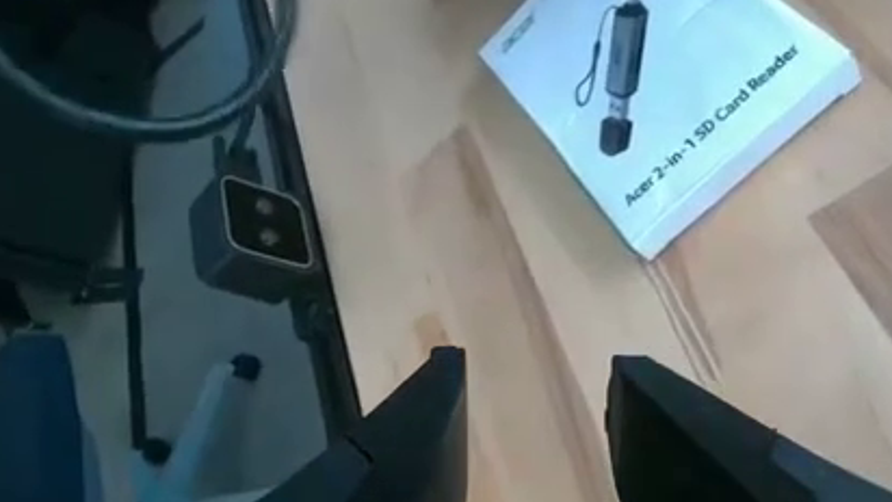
### Specify the displacement of the fingertips to the white box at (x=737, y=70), resolved along the gripper's left-right, up-down and forward-back axes. Give it in centimetres. Number only. Use signs: + is left and down and forward.
(-6.9, -3.3, +12.9)

